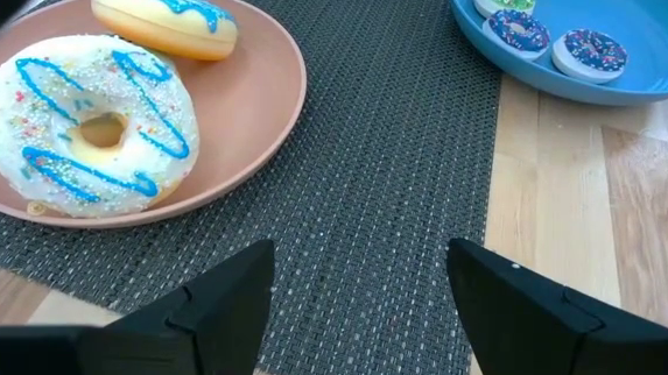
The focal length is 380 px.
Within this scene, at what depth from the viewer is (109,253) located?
0.566 ft

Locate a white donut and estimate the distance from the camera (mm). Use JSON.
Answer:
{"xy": [83, 126], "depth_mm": 158}

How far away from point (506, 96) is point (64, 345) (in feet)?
0.906

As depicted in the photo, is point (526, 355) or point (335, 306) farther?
point (335, 306)

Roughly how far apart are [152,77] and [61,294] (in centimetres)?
10.2

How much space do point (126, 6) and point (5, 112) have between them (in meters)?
0.084

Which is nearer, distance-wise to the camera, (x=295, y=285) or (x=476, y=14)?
(x=295, y=285)

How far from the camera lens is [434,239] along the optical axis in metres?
0.191

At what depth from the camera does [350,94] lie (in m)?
0.244

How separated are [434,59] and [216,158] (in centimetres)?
17.1

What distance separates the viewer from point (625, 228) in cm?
20.5

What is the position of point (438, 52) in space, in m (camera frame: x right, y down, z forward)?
(0.077, -0.099, 0.278)

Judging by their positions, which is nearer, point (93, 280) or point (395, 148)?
point (93, 280)

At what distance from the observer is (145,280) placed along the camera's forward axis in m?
0.167

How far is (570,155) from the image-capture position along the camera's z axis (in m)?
0.232

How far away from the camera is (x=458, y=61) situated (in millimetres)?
275

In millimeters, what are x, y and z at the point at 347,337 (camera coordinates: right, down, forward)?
(6, 64, 161)

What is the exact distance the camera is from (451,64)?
0.890ft
